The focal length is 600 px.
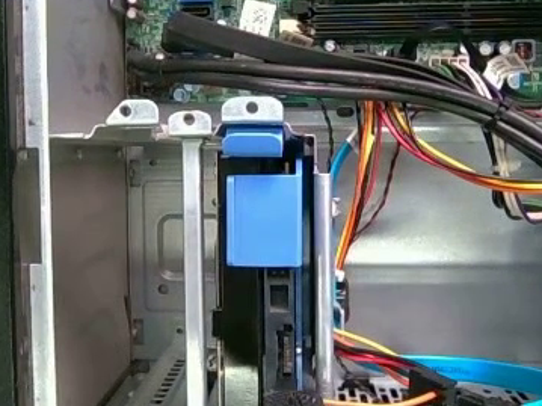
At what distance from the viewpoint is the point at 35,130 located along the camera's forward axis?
160 millimetres

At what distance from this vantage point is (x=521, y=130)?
0.24m

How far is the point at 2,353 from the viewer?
15.8 cm

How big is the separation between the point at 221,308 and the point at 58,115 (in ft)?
0.37

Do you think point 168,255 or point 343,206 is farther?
point 168,255

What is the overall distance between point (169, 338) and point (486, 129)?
197mm

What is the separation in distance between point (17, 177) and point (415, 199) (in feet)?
0.72

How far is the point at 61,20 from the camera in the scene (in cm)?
23.3

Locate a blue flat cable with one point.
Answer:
(476,369)

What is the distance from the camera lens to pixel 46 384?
16.5cm

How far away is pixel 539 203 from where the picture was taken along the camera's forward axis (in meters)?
0.28

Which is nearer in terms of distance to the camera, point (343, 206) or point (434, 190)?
point (343, 206)

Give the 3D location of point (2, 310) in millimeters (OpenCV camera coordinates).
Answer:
(-71, 28, 157)

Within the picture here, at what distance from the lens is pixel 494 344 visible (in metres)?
0.33

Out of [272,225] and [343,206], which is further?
[343,206]

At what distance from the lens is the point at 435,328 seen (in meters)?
0.33

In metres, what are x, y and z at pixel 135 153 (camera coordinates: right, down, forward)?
(-0.074, -0.027, 0.321)

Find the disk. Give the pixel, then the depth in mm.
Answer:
(255, 332), 175 mm

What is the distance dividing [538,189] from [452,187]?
102 mm
